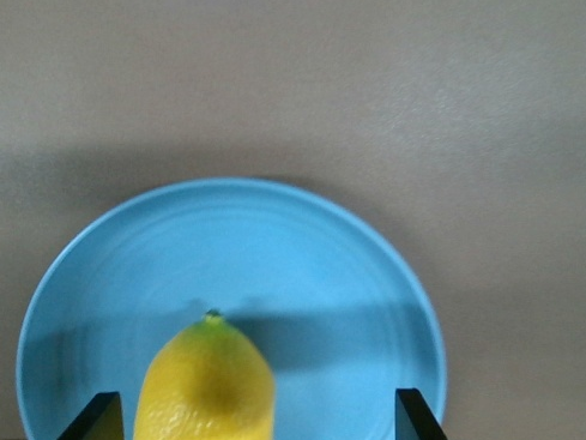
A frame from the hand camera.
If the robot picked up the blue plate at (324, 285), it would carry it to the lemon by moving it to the left in the frame.
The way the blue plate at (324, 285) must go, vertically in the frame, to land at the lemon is down.
